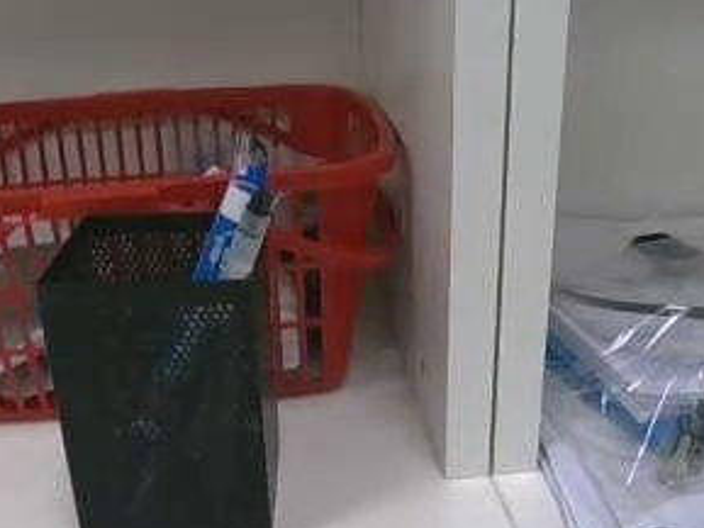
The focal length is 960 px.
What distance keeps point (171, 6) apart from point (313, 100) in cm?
9.3

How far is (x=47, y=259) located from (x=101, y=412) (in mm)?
88

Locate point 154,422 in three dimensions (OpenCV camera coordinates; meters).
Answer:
(-0.069, 0.055, 0.326)

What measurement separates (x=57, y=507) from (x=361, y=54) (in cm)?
30.3

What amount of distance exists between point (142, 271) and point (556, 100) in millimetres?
168

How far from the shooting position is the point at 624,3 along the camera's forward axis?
1.878ft

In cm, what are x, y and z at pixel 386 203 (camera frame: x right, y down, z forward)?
(1.6, -2.9, 47.9)

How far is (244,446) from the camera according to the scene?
0.33m

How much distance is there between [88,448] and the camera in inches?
12.97

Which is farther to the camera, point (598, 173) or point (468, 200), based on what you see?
point (598, 173)

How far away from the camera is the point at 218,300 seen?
31.0 cm

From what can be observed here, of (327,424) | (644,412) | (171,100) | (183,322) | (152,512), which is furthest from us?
(171,100)

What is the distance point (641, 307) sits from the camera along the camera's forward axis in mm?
396

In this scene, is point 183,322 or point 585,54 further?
point 585,54

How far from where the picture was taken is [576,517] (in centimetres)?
34.9

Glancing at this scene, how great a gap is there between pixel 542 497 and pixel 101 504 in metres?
0.17

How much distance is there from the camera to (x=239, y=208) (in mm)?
317

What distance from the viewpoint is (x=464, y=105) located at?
1.085 feet

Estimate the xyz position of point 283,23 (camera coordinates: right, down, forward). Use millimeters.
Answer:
(-39, -133, 545)

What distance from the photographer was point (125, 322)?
311mm

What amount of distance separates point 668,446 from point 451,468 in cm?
8.4

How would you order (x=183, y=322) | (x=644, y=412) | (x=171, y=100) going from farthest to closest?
(x=171, y=100) > (x=644, y=412) > (x=183, y=322)
